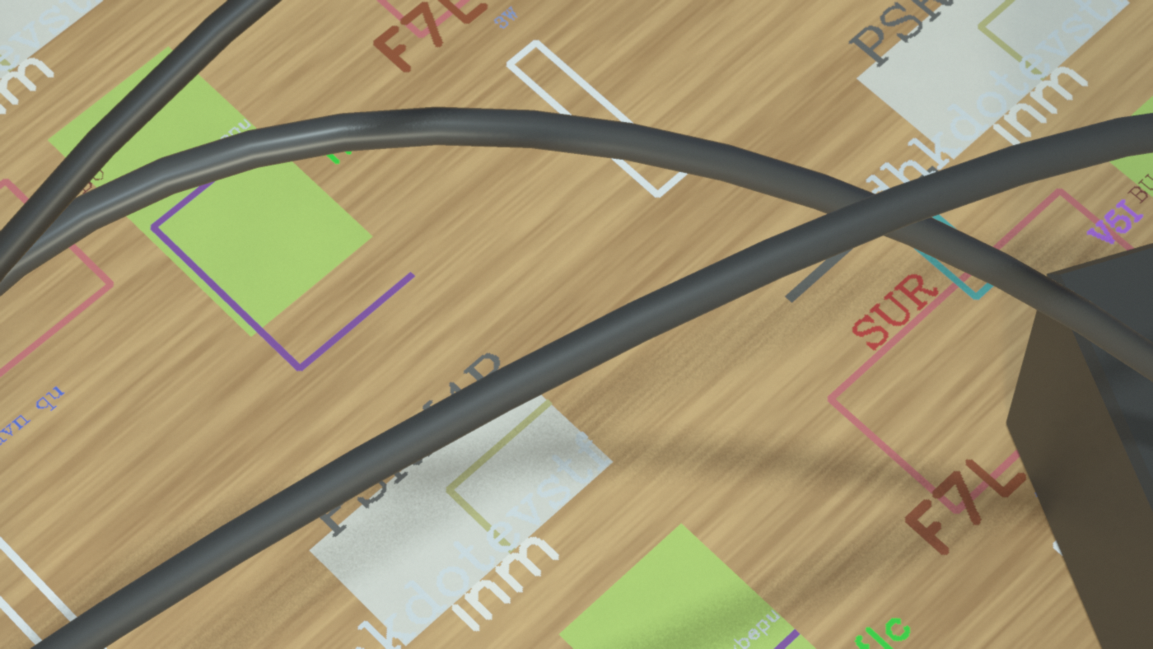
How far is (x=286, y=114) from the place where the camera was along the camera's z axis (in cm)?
72.1

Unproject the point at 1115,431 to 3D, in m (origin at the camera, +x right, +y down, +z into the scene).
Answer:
(0.109, 0.022, 0.598)

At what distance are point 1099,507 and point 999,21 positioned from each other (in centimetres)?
15.7

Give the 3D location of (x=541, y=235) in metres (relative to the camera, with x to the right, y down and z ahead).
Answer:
(-0.008, -0.021, 0.704)

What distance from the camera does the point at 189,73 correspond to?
16.41 inches

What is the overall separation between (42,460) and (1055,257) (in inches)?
9.55

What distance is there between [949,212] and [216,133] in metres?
0.18

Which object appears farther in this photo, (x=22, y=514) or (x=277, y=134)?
(x=22, y=514)

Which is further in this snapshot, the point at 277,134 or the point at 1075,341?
the point at 1075,341

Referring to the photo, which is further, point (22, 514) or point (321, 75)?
point (321, 75)

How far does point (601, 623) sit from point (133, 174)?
0.702ft

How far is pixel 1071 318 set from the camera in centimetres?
53.4

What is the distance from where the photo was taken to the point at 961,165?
46.3 cm

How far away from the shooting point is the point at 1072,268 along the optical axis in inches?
24.13

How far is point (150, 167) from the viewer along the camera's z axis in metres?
0.48

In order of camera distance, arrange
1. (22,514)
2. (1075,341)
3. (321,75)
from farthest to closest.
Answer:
(321,75) → (22,514) → (1075,341)

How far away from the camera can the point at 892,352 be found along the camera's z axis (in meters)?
0.69

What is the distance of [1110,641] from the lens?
25.36 inches

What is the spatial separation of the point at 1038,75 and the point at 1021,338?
73 mm

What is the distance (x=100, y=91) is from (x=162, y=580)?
291 mm

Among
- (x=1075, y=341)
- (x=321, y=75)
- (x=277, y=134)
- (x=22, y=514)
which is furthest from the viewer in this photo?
(x=321, y=75)

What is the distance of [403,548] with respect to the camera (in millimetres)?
667

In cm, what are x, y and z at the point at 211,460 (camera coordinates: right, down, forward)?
(-8.4, 3.1, 67.8)
